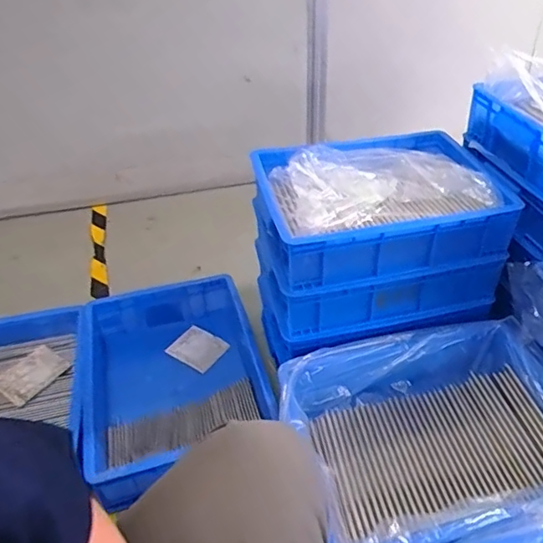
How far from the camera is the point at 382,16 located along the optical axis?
180.4 cm

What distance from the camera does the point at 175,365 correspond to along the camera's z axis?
1.12m

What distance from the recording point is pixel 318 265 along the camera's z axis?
78.5cm

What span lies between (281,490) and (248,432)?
0.06 m

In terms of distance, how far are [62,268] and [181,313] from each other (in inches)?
28.08

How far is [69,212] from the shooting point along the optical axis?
1587 millimetres

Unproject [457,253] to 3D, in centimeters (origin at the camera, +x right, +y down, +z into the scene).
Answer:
(32.2, -3.1, 85.6)

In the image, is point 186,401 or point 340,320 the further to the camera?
point 186,401

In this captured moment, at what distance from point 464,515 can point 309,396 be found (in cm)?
27.9

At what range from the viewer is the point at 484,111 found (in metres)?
0.93

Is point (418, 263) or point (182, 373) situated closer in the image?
point (418, 263)

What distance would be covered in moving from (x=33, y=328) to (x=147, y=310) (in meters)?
0.22

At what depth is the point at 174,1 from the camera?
28.41 inches

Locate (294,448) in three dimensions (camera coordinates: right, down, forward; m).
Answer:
(0.023, 0.166, 0.499)

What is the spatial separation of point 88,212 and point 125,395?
0.72 metres

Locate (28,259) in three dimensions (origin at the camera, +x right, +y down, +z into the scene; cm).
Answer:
(-74.7, -4.3, 165.4)

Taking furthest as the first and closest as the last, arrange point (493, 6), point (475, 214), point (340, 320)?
point (493, 6)
point (340, 320)
point (475, 214)

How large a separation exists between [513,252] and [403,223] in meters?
0.25

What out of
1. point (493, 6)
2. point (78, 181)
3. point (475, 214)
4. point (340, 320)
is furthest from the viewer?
point (493, 6)

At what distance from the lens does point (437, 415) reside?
837 mm

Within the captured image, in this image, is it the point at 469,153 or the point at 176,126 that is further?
the point at 176,126

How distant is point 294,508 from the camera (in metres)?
0.47

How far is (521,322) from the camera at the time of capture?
0.86 metres
